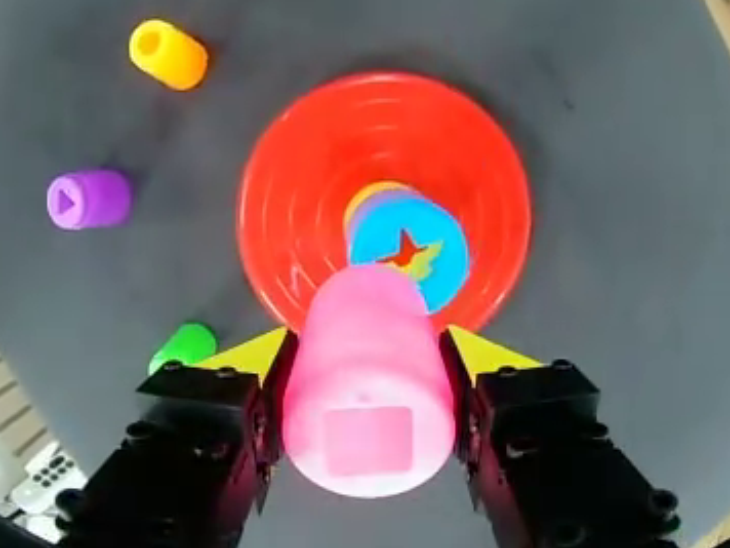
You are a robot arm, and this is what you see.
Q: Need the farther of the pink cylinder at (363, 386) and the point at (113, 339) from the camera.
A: point at (113, 339)
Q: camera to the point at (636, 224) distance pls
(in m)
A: 0.254
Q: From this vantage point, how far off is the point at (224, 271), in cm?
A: 26.1
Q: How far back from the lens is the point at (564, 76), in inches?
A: 9.1
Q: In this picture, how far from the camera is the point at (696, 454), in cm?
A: 30.8
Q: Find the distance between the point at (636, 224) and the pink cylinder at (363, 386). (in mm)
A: 254
